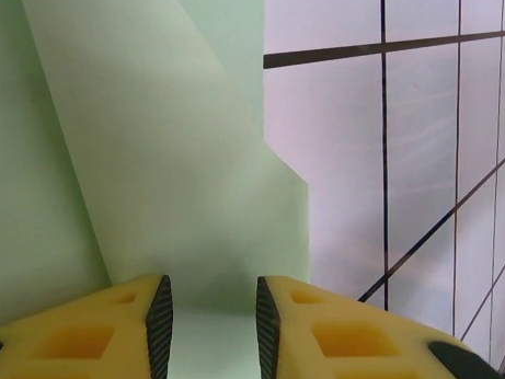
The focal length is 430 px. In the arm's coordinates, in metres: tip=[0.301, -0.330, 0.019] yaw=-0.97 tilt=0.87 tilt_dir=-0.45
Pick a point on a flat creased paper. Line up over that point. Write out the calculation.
Flat creased paper: pixel (23, 147)
Spot straight below the gripper: (177, 280)
Offset right in the picture ≈ -0.035 m
Offset up in the picture ≈ 0.034 m
Picture right, in the arm's axes = (cos(yaw), sin(yaw)) = (cos(-0.97), sin(-0.97)) = (0.565, -0.825)
Picture up, in the arm's axes = (-sin(yaw), cos(yaw)) = (0.825, 0.565)
Move = offset right * picture right + offset up * picture up = -0.035 * (0.565, -0.825) + 0.034 * (0.825, 0.565) = (0.008, 0.048) m
Goal = tip + move = (0.301, -0.330) + (0.008, 0.048) = (0.309, -0.282) m
Distance to move = sqrt(0.008^2 + 0.048^2) = 0.049 m
Already lined up (within 0.02 m)? 0.049 >= 0.02, so no
